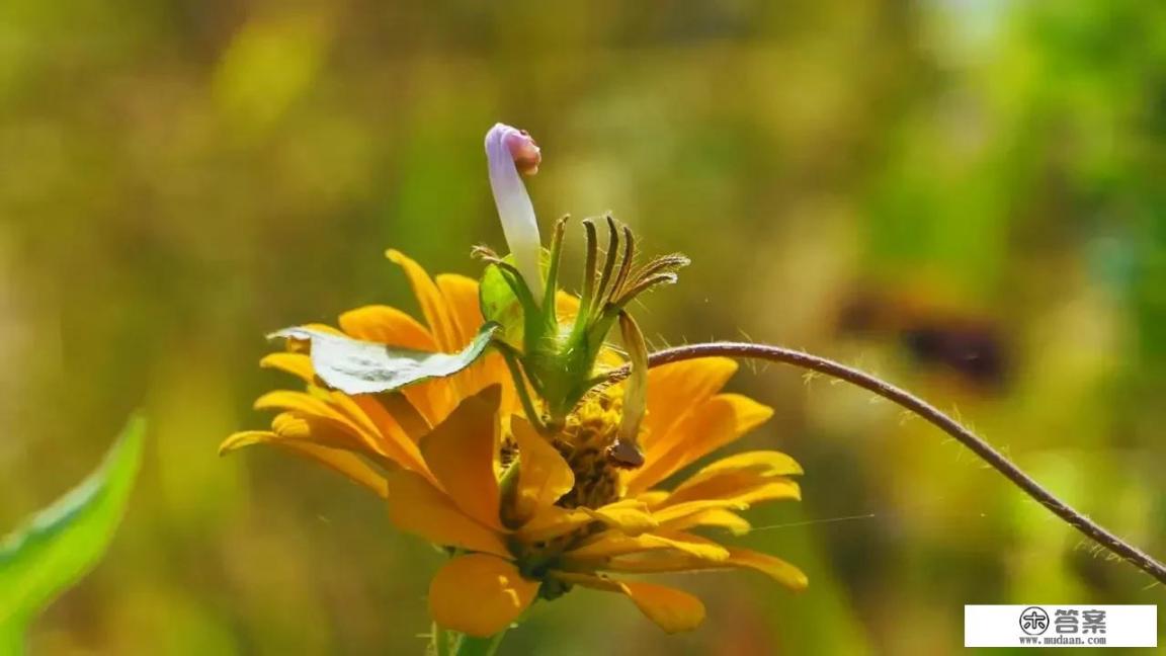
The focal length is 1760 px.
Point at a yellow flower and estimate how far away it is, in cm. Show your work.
Position in the image: (533, 475)
Edge pixels: (258, 401), (804, 578)
Apparent size = √((804 − 258)² + (578 − 401)²) = 574 px
Physical size ≈ 6.1 cm
Distance = focal length × physical size ÷ apparent size = 1760 × 6.1 ÷ 574 = 18.7 cm
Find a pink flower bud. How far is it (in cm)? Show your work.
Position in the image: (514, 197)
Edge pixels: (503, 125), (535, 300)
Apparent size = √((535 − 503)² + (300 − 125)²) = 178 px
Physical size ≈ 1.9 cm
Distance = focal length × physical size ÷ apparent size = 1760 × 1.9 ÷ 178 = 18.8 cm
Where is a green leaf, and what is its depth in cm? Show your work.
Position in the image: (382, 359)
Edge pixels: (269, 336), (475, 359)
Apparent size = √((475 − 269)² + (359 − 336)²) = 207 px
Physical size ≈ 2.0 cm
Distance = focal length × physical size ÷ apparent size = 1760 × 2.0 ÷ 207 = 17.0 cm
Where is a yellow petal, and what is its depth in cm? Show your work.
Position in the image: (700, 564)
Edge pixels: (603, 564), (806, 578)
Apparent size = √((806 − 603)² + (578 − 564)²) = 203 px
Physical size ≈ 2.2 cm
Distance = focal length × physical size ÷ apparent size = 1760 × 2.2 ÷ 203 = 19.1 cm
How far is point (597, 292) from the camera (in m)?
0.185
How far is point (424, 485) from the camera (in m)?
0.174
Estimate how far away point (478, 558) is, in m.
0.174
